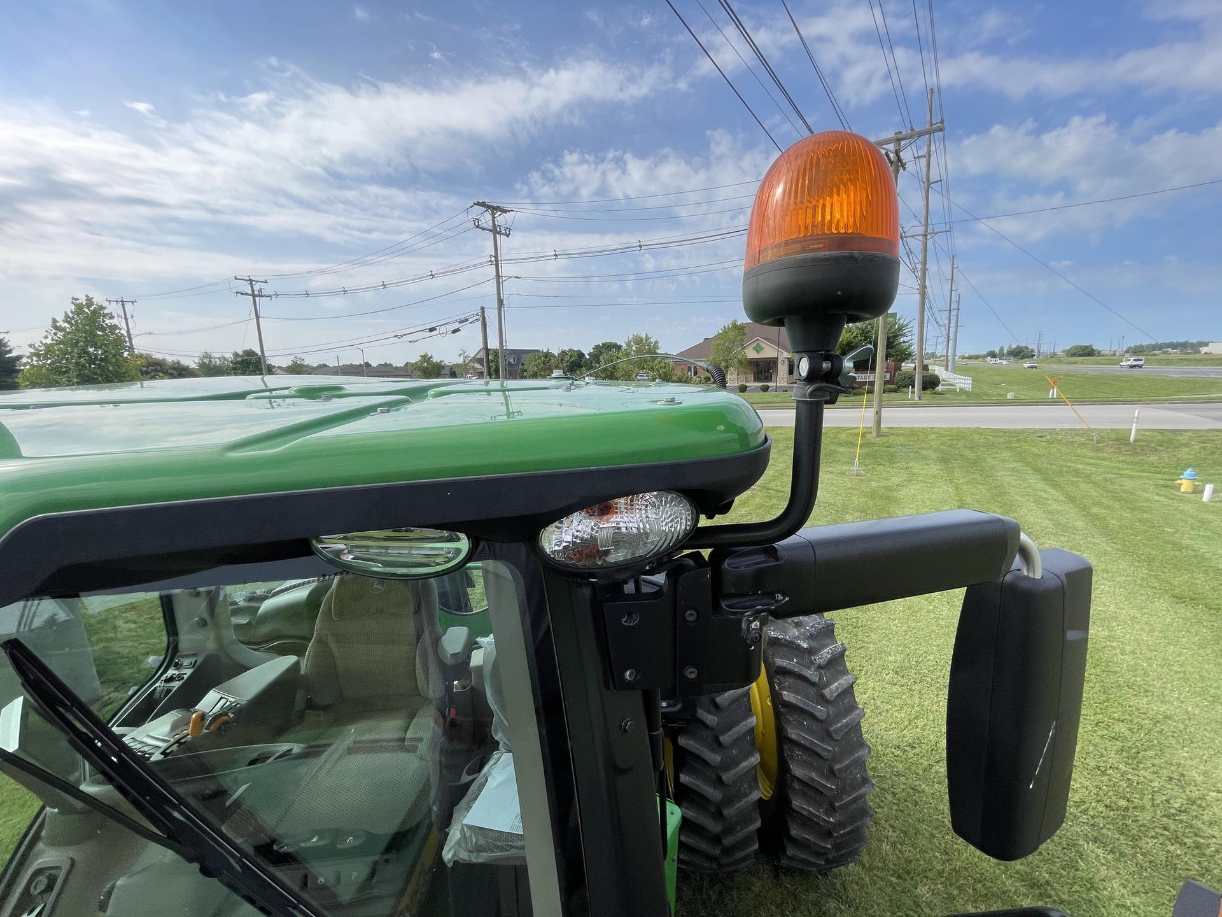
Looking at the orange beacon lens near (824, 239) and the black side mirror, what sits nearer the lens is the orange beacon lens.
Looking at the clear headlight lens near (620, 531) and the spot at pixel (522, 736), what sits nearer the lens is the clear headlight lens near (620, 531).
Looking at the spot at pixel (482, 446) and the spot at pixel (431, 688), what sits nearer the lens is the spot at pixel (482, 446).
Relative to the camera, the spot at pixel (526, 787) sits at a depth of 817 millimeters.
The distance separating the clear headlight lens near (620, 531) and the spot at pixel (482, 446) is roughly 152 millimeters.
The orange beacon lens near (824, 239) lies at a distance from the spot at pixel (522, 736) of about 621 millimeters.
